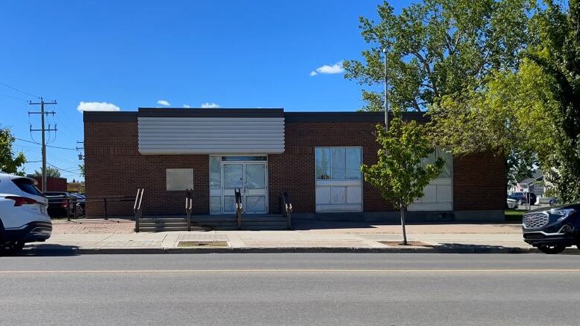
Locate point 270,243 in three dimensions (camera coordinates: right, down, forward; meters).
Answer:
(-0.54, 2.25, 15.00)

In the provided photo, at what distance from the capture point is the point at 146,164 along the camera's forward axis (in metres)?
21.4

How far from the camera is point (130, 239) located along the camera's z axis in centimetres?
1564

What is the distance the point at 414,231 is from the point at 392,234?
1.69 metres

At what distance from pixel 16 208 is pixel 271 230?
8.95m

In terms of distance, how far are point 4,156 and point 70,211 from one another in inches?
194

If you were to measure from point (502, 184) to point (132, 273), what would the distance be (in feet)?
60.9

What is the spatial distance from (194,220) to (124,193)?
3.77 m

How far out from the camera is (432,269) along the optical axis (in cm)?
1047

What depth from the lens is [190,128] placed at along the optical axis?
21221mm

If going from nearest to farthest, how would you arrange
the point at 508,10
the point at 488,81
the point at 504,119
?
the point at 504,119, the point at 488,81, the point at 508,10

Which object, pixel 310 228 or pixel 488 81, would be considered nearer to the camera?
pixel 310 228

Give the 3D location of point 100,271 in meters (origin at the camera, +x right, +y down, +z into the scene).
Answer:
(-3.43, 1.97, 9.72)

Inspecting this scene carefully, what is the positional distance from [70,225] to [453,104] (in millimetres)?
15416

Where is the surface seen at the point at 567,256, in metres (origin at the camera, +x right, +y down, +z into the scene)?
(6.79, 2.30, 13.11)

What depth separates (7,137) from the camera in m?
25.2

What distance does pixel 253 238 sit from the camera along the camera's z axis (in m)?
16.2

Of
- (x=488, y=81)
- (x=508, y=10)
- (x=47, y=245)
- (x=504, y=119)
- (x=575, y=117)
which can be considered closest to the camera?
(x=47, y=245)

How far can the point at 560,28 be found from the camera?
1748cm

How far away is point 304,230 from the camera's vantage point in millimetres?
18970

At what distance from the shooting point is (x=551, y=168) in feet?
61.1

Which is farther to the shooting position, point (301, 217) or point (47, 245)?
point (301, 217)

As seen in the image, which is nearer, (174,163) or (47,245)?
(47,245)
